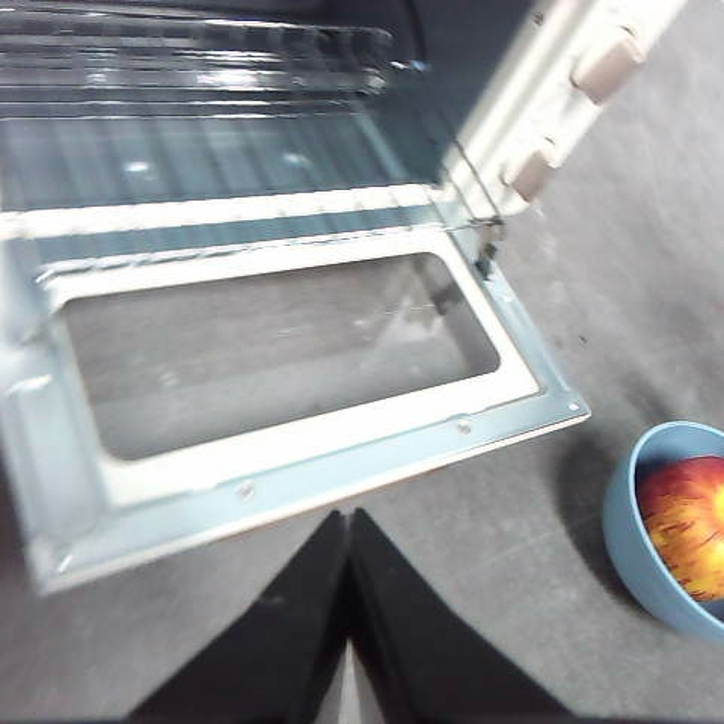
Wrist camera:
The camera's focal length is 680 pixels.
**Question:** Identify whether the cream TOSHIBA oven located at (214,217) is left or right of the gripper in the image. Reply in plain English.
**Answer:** The cream TOSHIBA oven located at (214,217) lies to the gripper's left.

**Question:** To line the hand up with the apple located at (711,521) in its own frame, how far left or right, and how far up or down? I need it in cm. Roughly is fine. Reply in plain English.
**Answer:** To center the apple located at (711,521) on the tool axis, the gripper moves 18cm to the right and 13cm down.

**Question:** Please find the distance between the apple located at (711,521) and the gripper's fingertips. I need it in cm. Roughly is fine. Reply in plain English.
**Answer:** Distance from the claw tips to the apple located at (711,521) is estimated at 30cm.

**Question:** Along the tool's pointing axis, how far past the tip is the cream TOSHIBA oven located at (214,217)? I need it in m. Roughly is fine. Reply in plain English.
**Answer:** The along-axis distance from the fingertips to the cream TOSHIBA oven located at (214,217) works out to 0.26m.

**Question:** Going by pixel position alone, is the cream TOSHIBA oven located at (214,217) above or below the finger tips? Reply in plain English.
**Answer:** The cream TOSHIBA oven located at (214,217) appears above the finger tips in the shot.

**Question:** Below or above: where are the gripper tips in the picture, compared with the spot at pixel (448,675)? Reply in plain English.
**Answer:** The gripper tips appear above the spot at pixel (448,675) in the picture.

